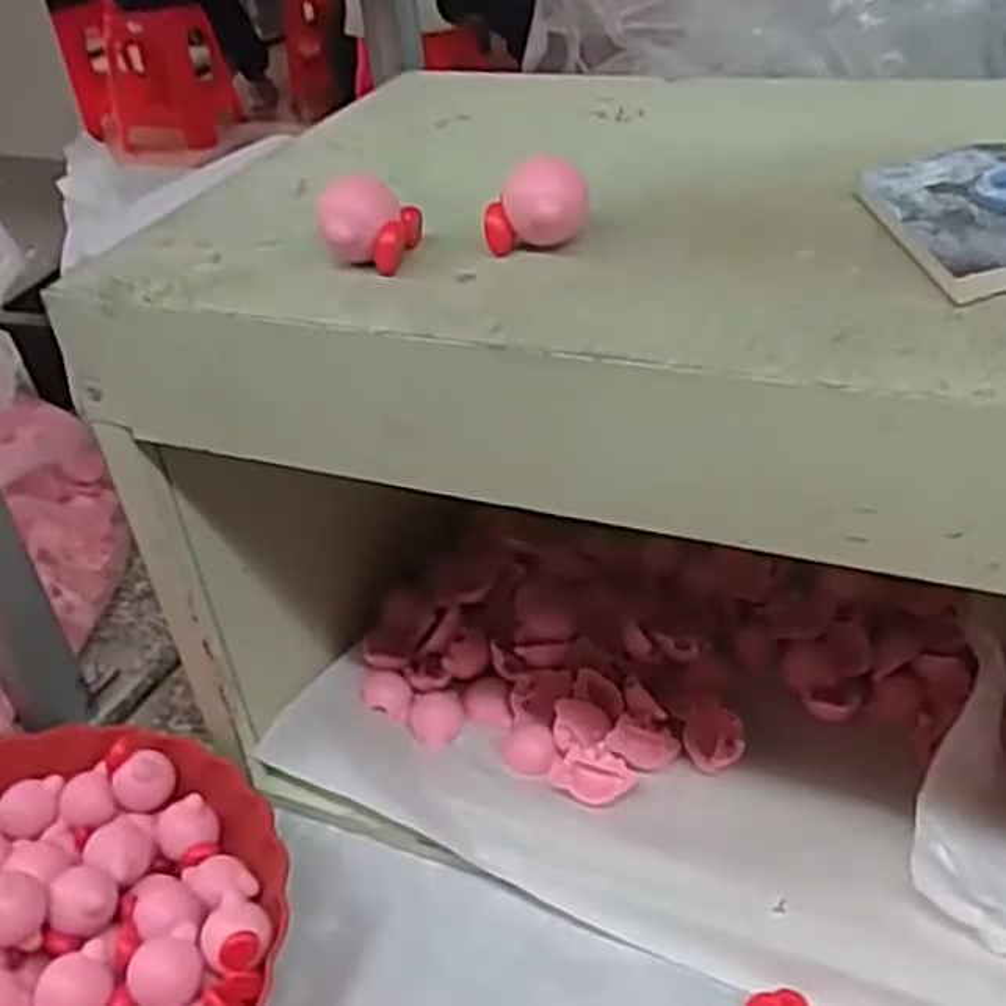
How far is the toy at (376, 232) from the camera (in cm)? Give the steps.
Opposite edges: (317, 224), (422, 224)
True span: about 3.7 cm
Apparent span = 422 - 317 = 105 px
Focal length: about 1070 px
Depth = focal length * true span / apparent span = 1070 * 3.7 / 105 = 37.7 cm
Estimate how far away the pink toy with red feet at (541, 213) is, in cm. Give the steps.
Opposite edges: (483, 211), (588, 210)
True span: about 3.6 cm
Apparent span = sqrt((588 - 483)^2 + (211 - 210)^2) = 105 px
Depth = focal length * true span / apparent span = 1070 * 3.6 / 105 = 36.7 cm
